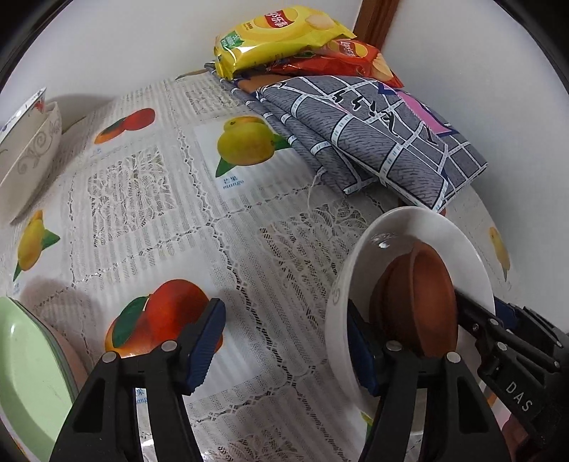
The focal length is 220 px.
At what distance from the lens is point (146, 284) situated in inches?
4.80

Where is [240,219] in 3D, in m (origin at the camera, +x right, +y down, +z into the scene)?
(-0.028, -0.019, 0.150)

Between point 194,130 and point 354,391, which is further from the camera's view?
point 194,130

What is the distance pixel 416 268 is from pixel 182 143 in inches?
8.20

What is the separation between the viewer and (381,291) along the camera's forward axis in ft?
0.325

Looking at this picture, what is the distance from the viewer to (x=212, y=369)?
0.361 ft

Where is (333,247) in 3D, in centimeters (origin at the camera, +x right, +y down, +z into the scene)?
(3.7, 0.0, 14.9)

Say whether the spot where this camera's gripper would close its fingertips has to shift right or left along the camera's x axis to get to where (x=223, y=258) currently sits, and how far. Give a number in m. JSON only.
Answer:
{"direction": "left", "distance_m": 0.037}

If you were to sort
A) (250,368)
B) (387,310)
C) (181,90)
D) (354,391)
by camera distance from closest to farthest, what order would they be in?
1. (354,391)
2. (387,310)
3. (250,368)
4. (181,90)

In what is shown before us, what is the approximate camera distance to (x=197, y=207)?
0.149 metres

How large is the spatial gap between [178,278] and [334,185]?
0.433 ft

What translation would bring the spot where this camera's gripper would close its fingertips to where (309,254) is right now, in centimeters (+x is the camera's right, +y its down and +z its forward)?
(1.9, -3.0, 1.5)

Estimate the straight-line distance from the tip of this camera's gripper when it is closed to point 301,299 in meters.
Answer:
0.014

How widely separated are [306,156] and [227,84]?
0.168 m

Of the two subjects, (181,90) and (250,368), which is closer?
(250,368)

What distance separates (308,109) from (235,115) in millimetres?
91

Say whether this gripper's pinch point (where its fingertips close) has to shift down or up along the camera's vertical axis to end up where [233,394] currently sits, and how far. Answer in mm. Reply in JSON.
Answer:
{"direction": "down", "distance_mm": 52}

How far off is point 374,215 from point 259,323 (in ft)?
0.387

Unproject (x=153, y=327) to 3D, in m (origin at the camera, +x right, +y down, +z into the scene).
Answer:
(-0.078, 0.049, 0.112)

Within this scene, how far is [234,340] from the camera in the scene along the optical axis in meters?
0.119

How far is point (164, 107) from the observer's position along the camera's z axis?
0.198 m

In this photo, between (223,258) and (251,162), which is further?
(251,162)

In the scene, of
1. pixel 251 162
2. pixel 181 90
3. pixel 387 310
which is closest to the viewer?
pixel 387 310

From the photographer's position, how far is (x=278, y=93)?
6.12 inches

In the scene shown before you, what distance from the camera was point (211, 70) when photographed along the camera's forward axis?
0.242 metres

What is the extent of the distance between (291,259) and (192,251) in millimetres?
65

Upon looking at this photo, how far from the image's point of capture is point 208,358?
0.280ft
